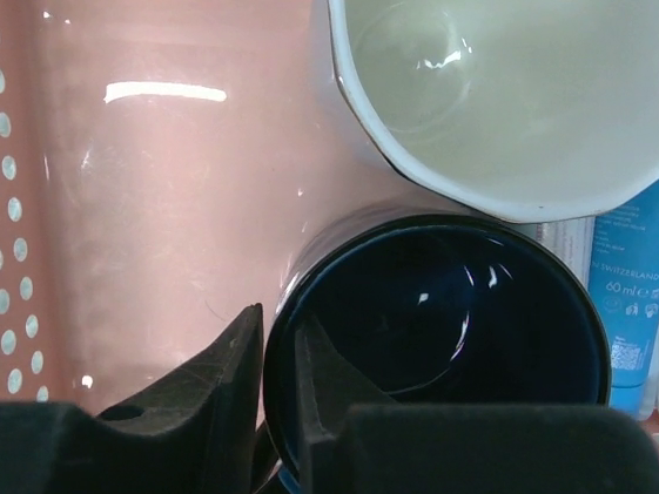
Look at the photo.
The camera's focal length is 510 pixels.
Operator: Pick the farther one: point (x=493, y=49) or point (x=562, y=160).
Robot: point (x=493, y=49)
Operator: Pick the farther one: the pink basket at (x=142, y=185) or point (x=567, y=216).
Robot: pink basket at (x=142, y=185)
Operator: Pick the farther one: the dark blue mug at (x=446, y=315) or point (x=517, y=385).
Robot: dark blue mug at (x=446, y=315)
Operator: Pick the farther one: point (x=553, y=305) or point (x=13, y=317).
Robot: point (x=13, y=317)
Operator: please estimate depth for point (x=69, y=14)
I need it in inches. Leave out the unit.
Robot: 7.1
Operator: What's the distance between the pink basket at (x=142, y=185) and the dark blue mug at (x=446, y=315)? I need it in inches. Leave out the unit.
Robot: 5.1
